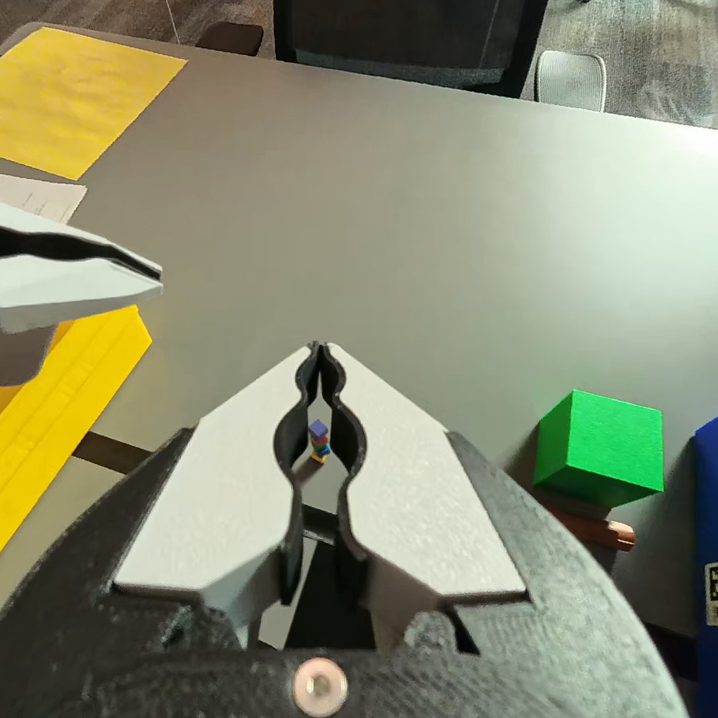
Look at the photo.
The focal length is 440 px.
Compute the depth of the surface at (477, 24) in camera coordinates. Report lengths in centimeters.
80.6 cm
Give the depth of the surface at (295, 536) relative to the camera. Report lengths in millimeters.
70 mm
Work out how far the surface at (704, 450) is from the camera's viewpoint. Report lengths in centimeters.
36.4 cm
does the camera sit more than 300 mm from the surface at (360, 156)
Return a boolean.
true
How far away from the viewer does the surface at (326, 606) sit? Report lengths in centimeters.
30.7 cm
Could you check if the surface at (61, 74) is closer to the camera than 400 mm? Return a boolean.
false
